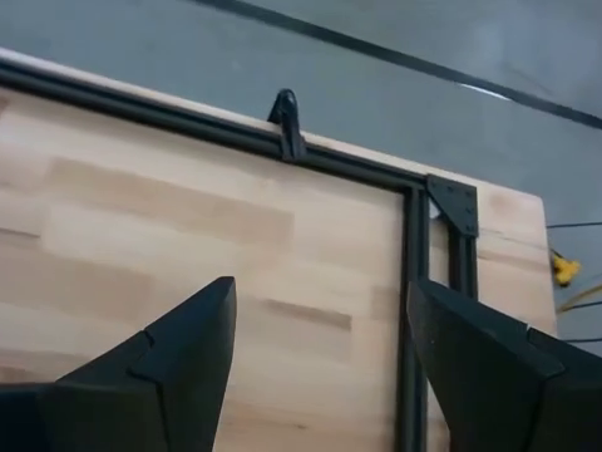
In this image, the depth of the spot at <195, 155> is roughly 39.4 centimetres.
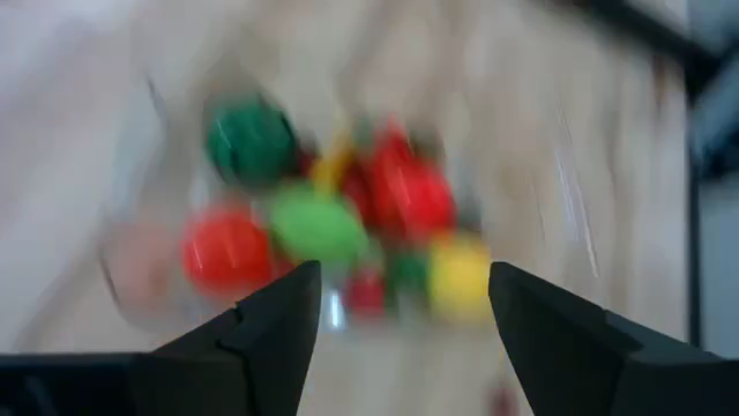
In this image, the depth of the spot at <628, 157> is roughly 41.7 centimetres.
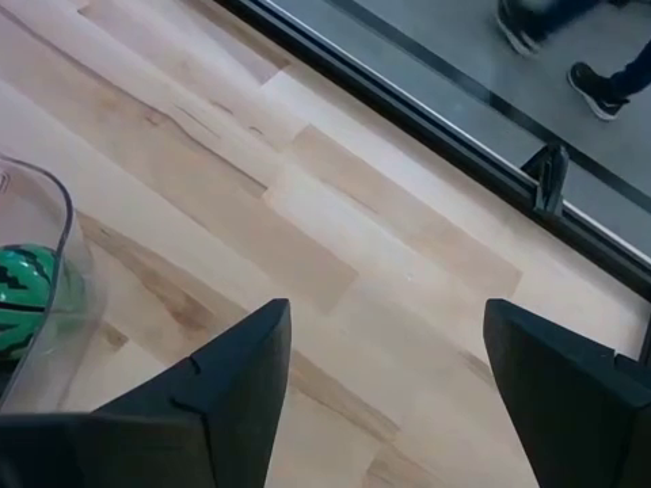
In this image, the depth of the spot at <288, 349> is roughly 10.1 centimetres.
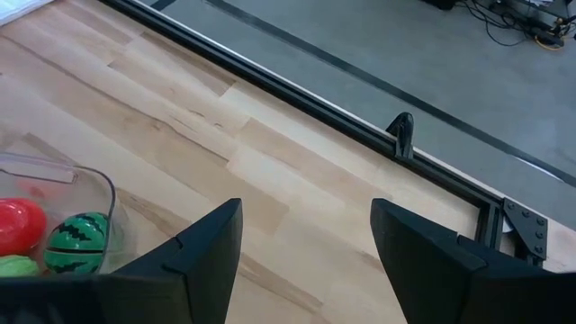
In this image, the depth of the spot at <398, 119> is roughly 43.4 centimetres.
